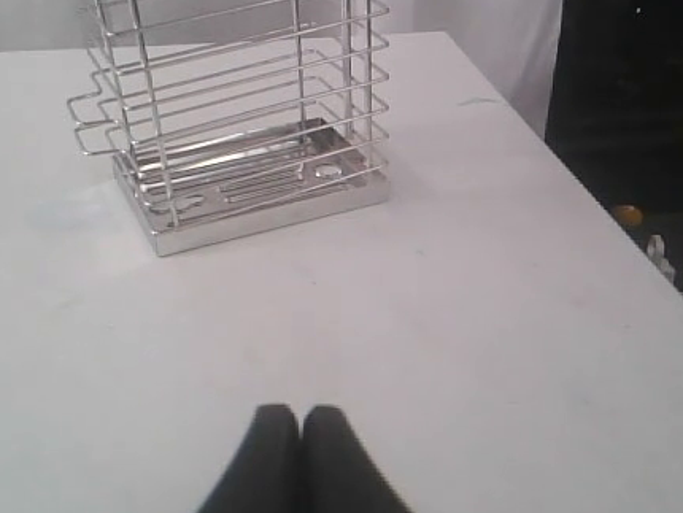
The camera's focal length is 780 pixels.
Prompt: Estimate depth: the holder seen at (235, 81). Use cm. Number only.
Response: 62.5

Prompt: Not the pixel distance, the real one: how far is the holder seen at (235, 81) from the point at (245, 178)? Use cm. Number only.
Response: 15.6

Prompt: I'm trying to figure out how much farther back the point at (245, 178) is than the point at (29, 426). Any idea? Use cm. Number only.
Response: 16.7

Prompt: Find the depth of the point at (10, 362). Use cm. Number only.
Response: 36.6

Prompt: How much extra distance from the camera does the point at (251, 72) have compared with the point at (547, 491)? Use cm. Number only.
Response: 33.9

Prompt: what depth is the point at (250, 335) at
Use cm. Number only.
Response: 38.9

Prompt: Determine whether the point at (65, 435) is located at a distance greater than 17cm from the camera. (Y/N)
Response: Y

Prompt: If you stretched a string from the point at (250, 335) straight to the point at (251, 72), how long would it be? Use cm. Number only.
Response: 33.6

